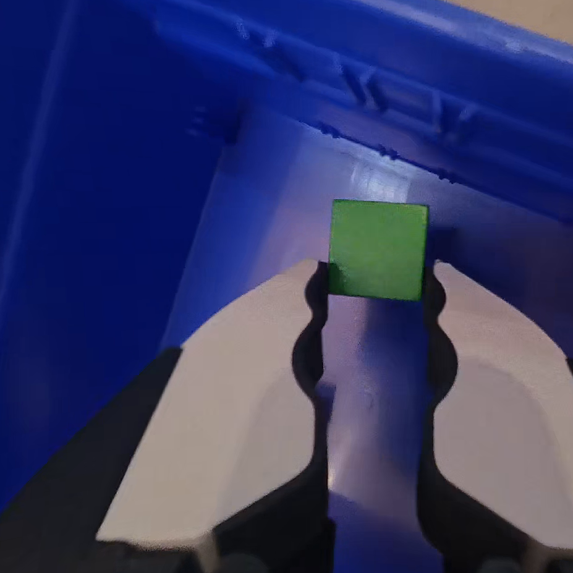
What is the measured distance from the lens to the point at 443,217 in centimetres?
17.4

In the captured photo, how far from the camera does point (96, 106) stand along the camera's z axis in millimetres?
146

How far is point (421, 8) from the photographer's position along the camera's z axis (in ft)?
0.258

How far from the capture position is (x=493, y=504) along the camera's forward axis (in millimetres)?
62

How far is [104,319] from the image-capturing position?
184 millimetres

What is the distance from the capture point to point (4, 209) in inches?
5.38
